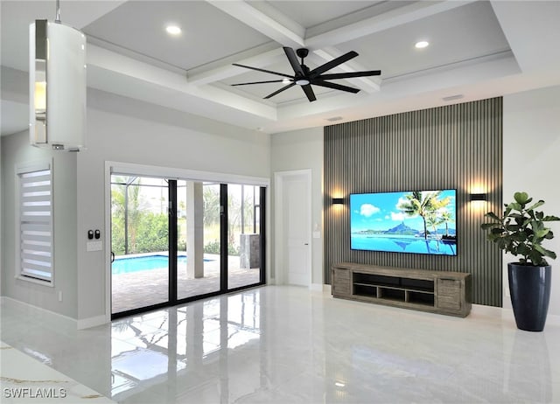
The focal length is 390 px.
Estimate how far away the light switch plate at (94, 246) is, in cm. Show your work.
Endpoints: (86, 246), (102, 245)
True span: about 21.4 cm
Apparent span = sqrt((102 - 86)^2 + (246 - 245)^2) = 16 px
Depth = focal length * true span / apparent span = 390 * 21.4 / 16 = 521.6 cm
